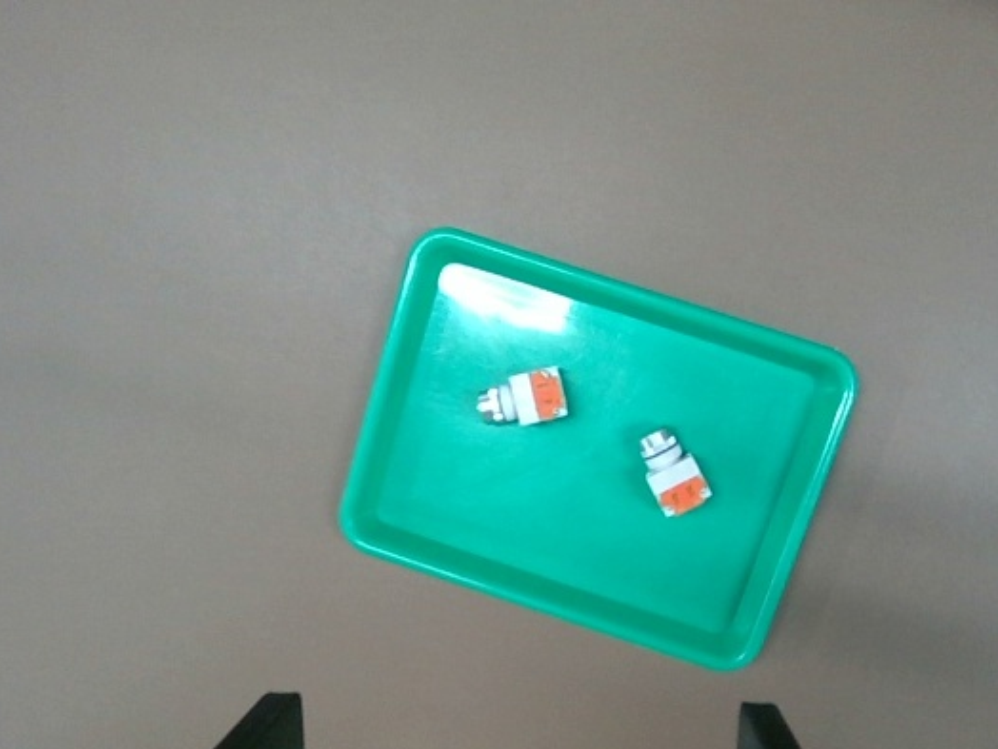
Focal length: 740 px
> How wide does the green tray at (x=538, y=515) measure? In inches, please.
13.2 in.
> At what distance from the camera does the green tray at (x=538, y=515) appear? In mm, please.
580 mm.
